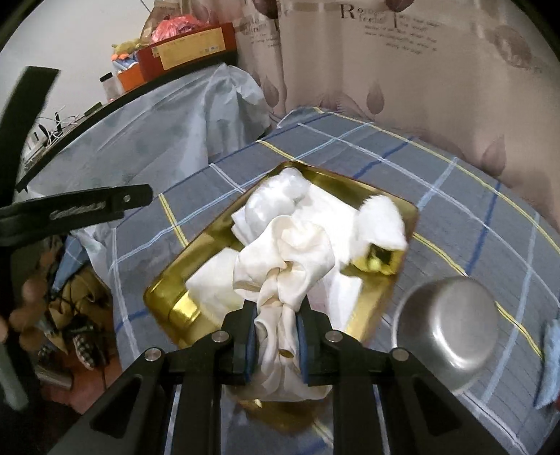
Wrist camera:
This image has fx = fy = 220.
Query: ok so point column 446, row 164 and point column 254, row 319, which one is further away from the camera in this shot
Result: Point column 446, row 164
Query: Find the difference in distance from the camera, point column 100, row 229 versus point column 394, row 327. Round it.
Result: 17 inches
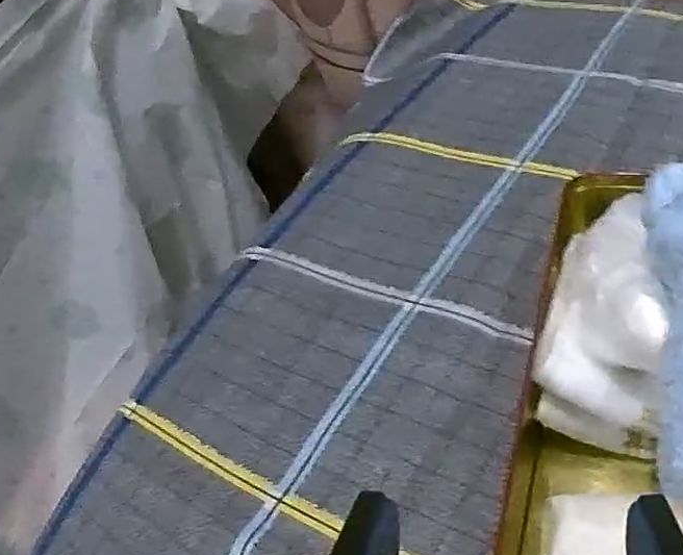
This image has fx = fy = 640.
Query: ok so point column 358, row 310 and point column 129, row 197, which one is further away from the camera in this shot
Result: Point column 129, row 197
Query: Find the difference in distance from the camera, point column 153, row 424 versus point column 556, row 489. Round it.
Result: 4 inches
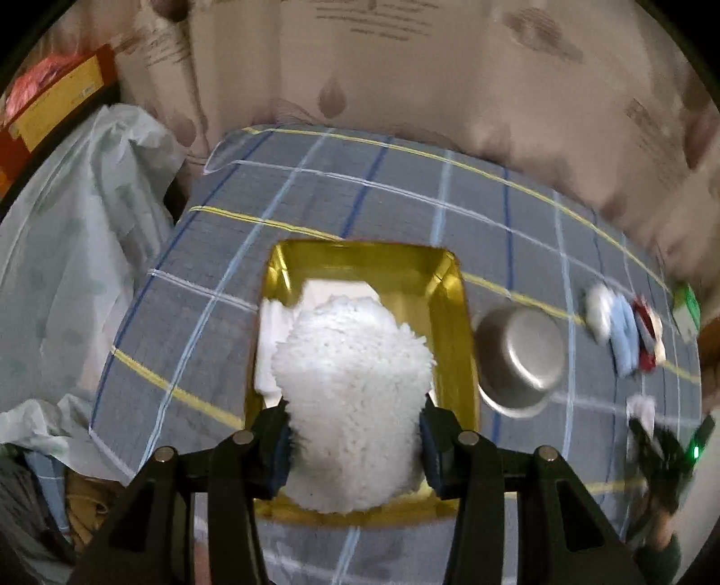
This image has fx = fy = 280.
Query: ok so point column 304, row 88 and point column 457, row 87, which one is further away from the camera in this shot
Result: Point column 304, row 88
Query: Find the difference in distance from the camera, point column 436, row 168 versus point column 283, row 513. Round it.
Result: 9 inches
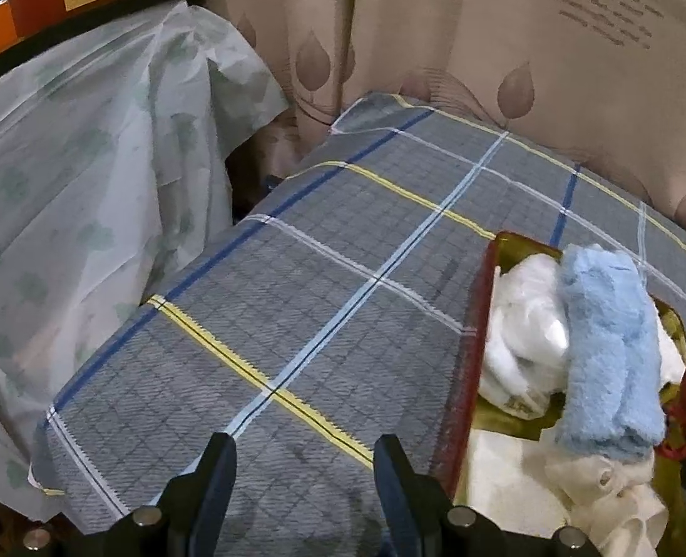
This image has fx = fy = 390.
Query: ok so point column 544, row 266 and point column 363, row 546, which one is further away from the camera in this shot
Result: Point column 544, row 266
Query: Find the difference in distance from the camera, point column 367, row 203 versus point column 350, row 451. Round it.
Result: 6 inches
